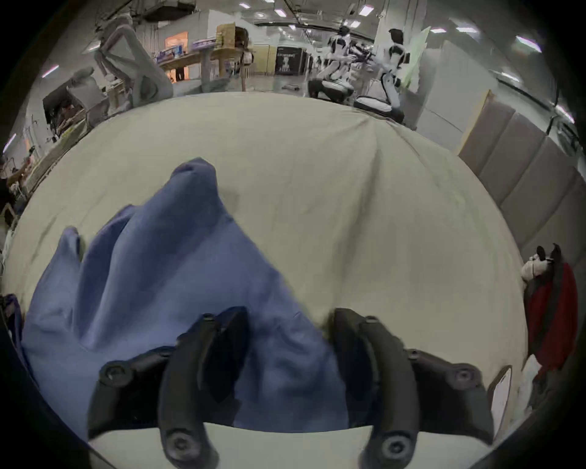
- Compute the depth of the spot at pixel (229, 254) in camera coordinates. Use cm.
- ~12.4 cm.
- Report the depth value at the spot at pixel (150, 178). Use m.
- ~0.163 m.
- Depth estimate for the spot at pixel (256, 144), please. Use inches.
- ~8.6 in.
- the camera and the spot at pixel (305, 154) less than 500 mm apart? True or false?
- True.
